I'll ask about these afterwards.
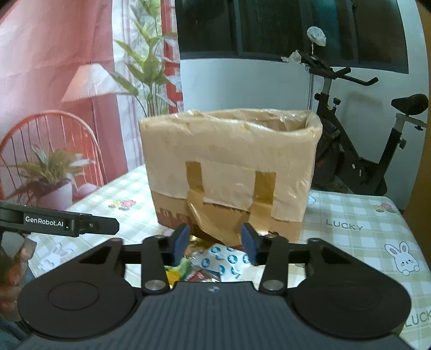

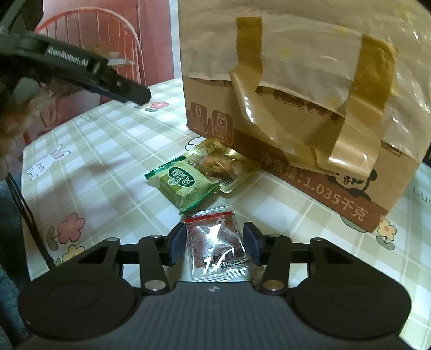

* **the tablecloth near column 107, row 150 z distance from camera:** 27.6 centimeters.
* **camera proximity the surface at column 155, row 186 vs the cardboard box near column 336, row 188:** The cardboard box near column 336, row 188.
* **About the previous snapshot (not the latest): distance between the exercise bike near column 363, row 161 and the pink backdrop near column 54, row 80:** 144.6 centimeters.
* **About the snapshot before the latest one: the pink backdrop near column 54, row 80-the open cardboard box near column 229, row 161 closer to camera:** The open cardboard box.
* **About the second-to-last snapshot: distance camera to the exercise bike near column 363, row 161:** 91.4 centimeters.
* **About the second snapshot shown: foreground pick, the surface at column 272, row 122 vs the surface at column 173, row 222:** The surface at column 272, row 122.
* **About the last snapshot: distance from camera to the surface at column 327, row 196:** 17.3 centimeters.
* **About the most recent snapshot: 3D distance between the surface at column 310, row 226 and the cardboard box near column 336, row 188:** 4.3 centimeters.
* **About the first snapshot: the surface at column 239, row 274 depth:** 27.8 centimeters.
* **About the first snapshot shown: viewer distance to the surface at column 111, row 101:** 62.1 centimeters.
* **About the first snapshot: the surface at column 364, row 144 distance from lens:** 111.0 centimeters.
